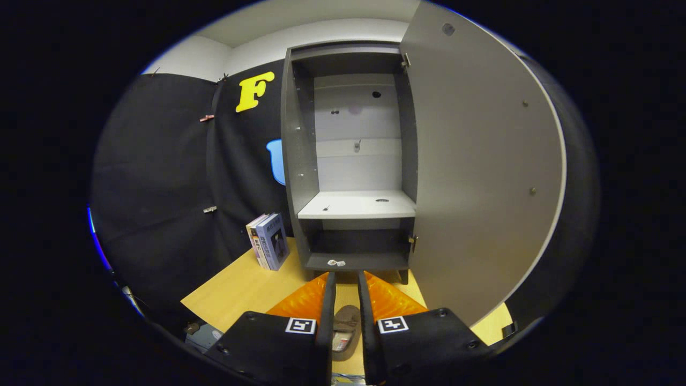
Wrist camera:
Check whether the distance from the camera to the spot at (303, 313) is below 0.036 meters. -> no
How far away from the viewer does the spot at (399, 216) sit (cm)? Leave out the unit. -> 44.5
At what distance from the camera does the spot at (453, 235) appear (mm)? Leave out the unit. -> 252
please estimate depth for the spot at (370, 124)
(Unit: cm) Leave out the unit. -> 62.3
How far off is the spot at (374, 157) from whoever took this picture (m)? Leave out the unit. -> 0.662
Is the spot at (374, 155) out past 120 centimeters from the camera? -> no
